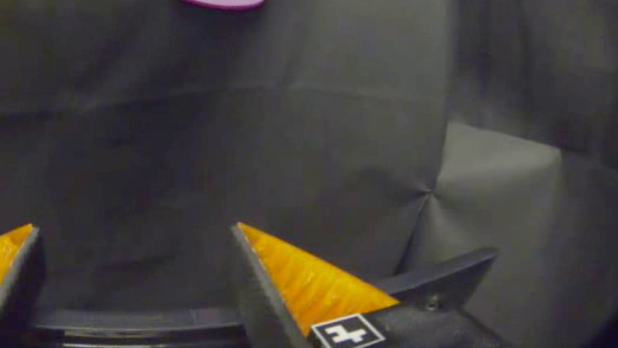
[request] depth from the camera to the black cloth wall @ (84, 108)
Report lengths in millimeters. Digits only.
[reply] 329
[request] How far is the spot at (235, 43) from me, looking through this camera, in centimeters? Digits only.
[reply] 37.3
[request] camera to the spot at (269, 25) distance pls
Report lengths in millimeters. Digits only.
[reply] 383
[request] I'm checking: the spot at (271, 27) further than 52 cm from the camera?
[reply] no
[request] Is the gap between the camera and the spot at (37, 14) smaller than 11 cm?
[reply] no
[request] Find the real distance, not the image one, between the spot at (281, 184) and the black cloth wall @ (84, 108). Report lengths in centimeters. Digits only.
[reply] 25.9
